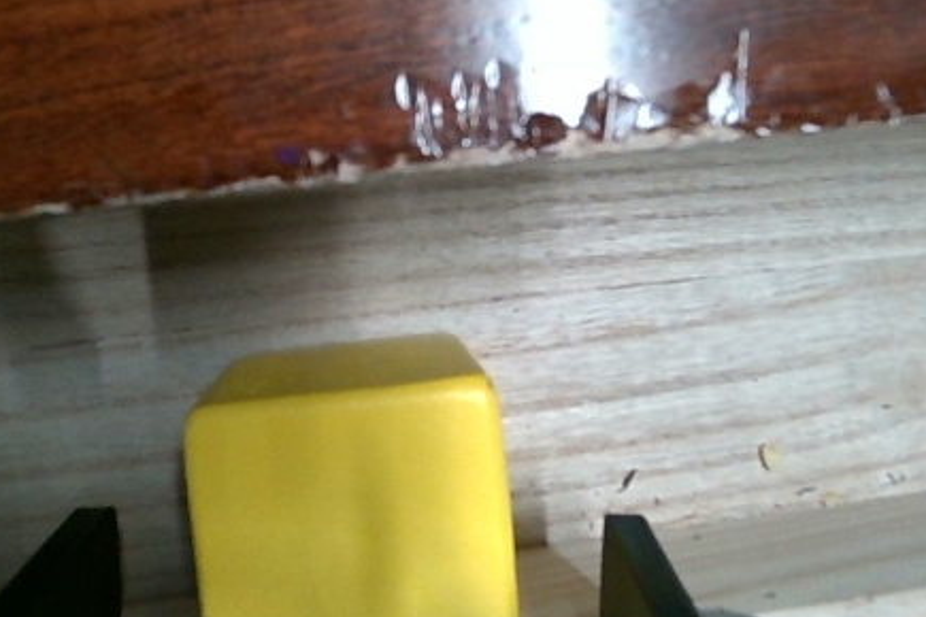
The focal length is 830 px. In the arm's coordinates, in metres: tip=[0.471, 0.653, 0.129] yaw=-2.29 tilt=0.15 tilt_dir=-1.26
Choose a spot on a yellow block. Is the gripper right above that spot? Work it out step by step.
Yellow block: at (343, 464)
Going straight down, the gripper lands at: (368, 534)
Error right in the picture ≈ -0.004 m
Error up in the picture ≈ 0.023 m
Picture right, in the arm's axes = (cos(yaw), sin(yaw)) = (cos(-2.29), sin(-2.29)) = (-0.659, -0.752)
Picture up, in the arm's axes = (-sin(yaw), cos(yaw)) = (0.752, -0.659)
Move = error right * picture right + error up * picture up = -0.004 * (-0.659, -0.752) + 0.023 * (0.752, -0.659) = (0.020, -0.012) m
Target = tip + move = (0.471, 0.653) + (0.020, -0.012) = (0.491, 0.641) m
Distance to move = sqrt(0.020^2 + (-0.012)^2) = 0.023 m
Lined up (within 0.02 m)? 0.023 >= 0.02, so no
